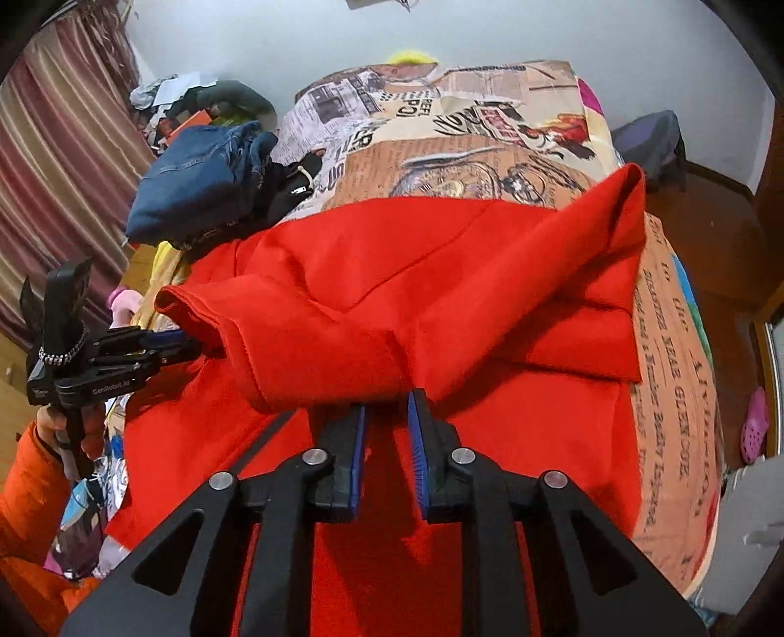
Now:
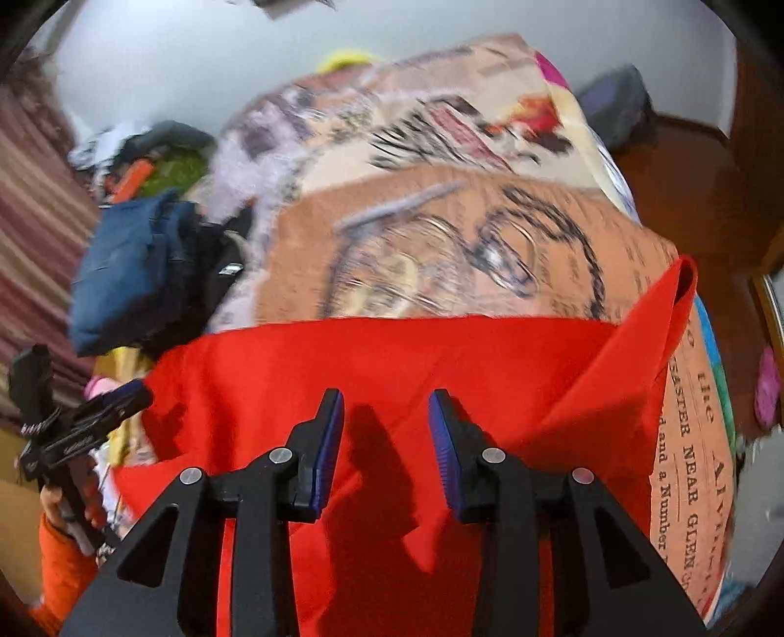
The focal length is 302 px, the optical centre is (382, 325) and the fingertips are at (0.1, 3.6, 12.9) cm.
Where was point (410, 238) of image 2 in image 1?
[459, 172]
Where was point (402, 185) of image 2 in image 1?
[456, 144]
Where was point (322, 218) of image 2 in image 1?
[389, 158]
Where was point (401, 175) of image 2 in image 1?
[456, 137]
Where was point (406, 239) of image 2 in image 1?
[456, 173]
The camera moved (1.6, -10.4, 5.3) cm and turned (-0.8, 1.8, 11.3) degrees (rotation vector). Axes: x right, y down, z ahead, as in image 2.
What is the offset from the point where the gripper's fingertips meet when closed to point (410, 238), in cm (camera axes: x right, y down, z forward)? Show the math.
In image 1: (459, 172)
Lens distortion: too large to triangulate
Estimated depth ≈ 21.5 cm
Right of the camera ≈ 2.1 cm
Down from the camera ≈ -6.4 cm
From the fingertips = (right, down, depth) − fingertips = (2.1, -6.4, 21.5) − (0.1, 3.6, 12.9) = (2.0, -10.0, 8.6) cm
Between the fingers? no
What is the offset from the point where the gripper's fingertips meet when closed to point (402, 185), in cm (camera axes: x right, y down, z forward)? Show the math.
In image 1: (456, 144)
Lens distortion: too large to triangulate
Estimated depth ≈ 24.5 cm
Right of the camera ≈ 1.7 cm
Down from the camera ≈ -12.4 cm
From the fingertips = (right, down, depth) − fingertips = (1.7, -12.4, 24.5) − (0.1, 3.6, 12.9) = (1.6, -16.0, 11.6) cm
Between the fingers? no
